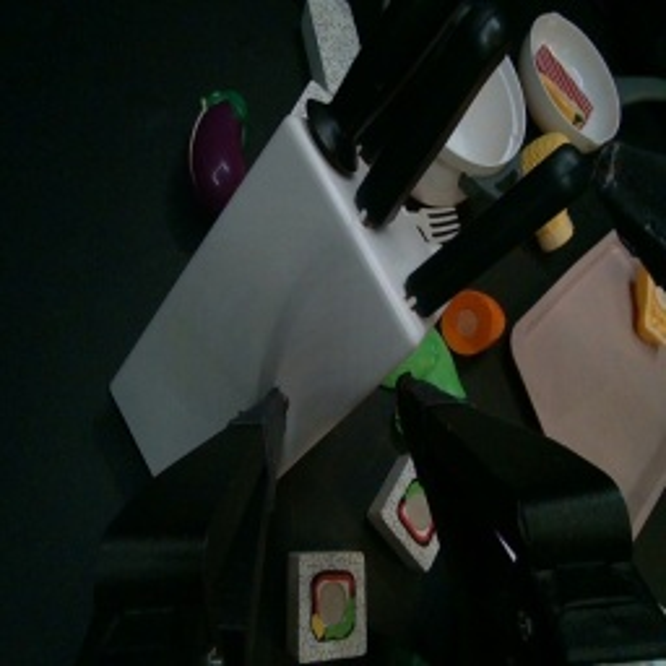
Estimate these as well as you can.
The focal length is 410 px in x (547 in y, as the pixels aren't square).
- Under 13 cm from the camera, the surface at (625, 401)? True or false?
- false
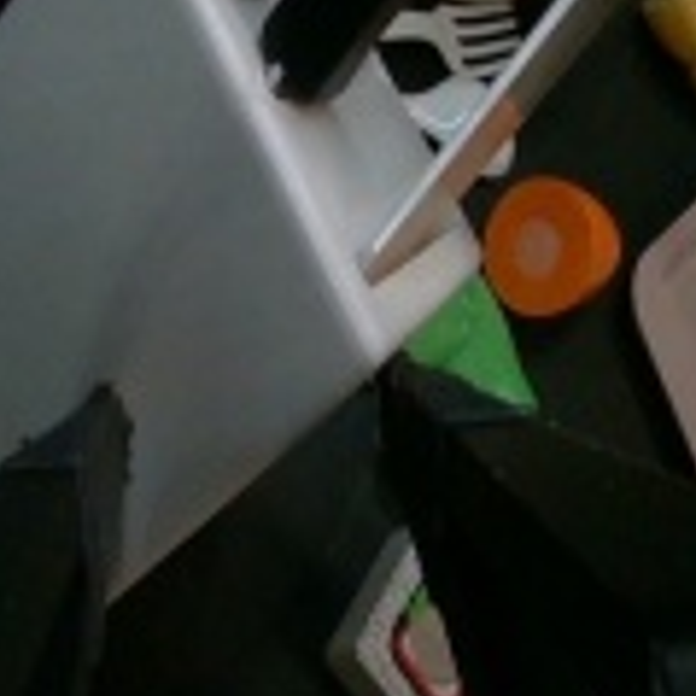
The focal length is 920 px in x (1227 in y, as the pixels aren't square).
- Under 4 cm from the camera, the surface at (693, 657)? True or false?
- false
